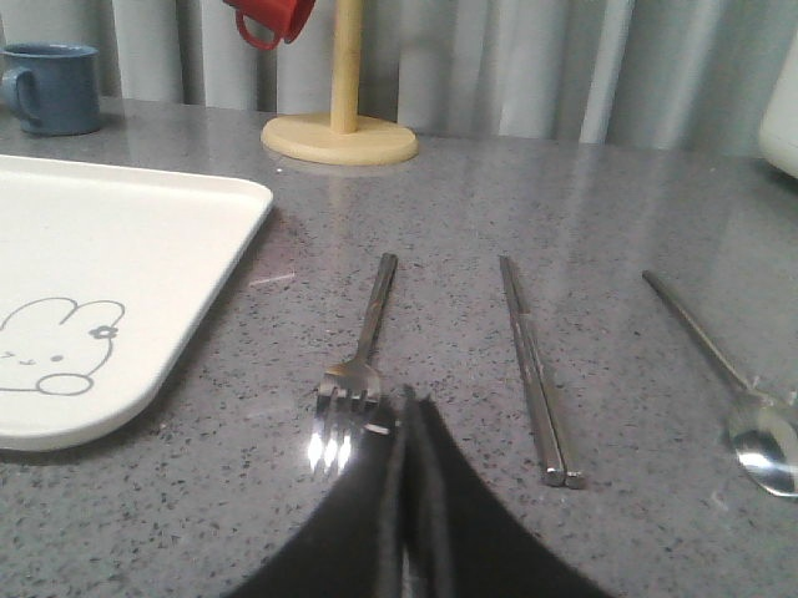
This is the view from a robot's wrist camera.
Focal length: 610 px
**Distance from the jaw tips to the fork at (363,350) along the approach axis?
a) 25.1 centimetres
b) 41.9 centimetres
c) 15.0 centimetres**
c)

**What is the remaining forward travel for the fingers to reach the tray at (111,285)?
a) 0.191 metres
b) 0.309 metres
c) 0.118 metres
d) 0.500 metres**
a)

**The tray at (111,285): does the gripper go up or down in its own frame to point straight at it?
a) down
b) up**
a)

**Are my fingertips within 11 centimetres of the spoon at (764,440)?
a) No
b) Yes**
a)

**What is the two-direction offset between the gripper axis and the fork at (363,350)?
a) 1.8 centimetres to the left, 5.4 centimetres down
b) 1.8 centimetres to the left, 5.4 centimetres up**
a)

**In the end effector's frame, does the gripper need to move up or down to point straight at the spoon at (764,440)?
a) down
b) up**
a)

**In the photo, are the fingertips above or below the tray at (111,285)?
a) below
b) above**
a)

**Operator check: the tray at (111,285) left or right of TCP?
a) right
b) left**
b)

